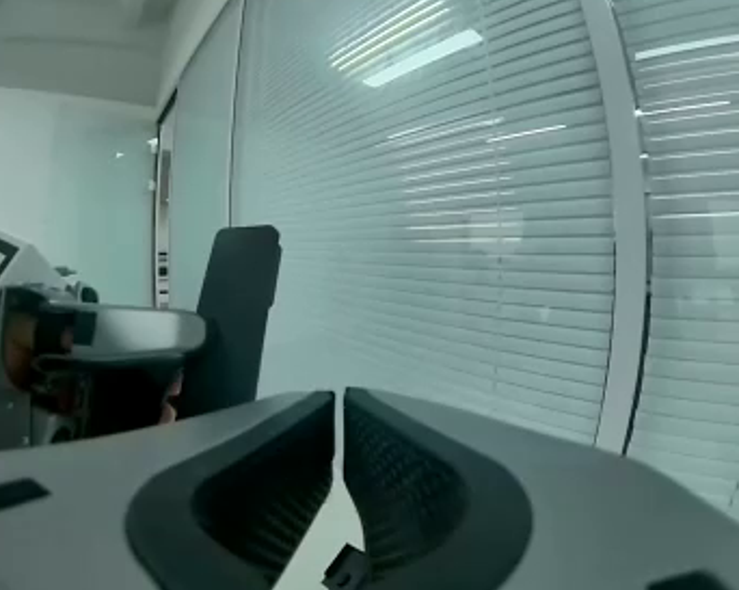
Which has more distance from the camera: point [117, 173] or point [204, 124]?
Point [117, 173].

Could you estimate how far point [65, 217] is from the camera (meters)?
1.90 m.

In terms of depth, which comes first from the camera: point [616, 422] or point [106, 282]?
Point [616, 422].

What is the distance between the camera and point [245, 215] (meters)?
1.00 m.

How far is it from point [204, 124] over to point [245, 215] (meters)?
0.68 m.

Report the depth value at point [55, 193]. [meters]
1.81 m.

